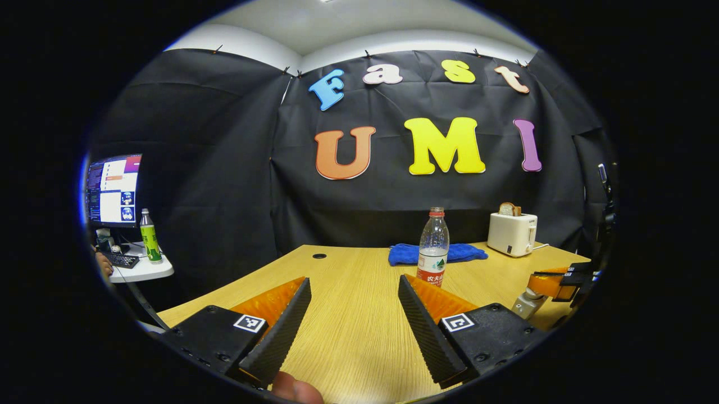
front-most of the point at (318, 297), the point at (369, 269)	the point at (318, 297)
camera range to the wooden table at (348, 336)	198 millimeters
farther from viewpoint the point at (394, 295) vs the point at (349, 201)	the point at (349, 201)
